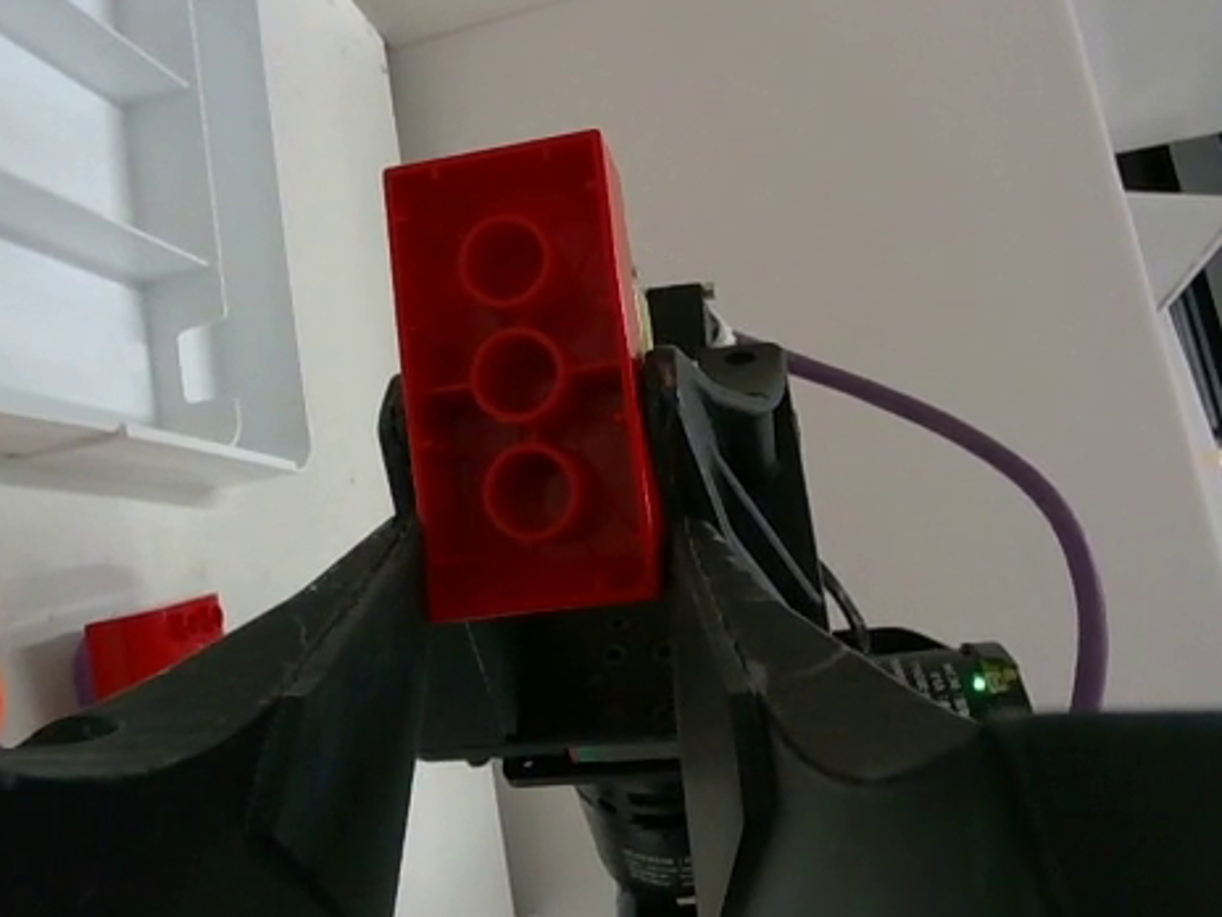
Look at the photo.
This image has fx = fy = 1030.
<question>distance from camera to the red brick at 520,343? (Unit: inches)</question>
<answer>5.5 inches</answer>
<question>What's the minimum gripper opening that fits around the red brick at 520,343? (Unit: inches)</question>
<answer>1.3 inches</answer>
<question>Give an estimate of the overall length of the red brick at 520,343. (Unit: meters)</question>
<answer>0.064 meters</answer>
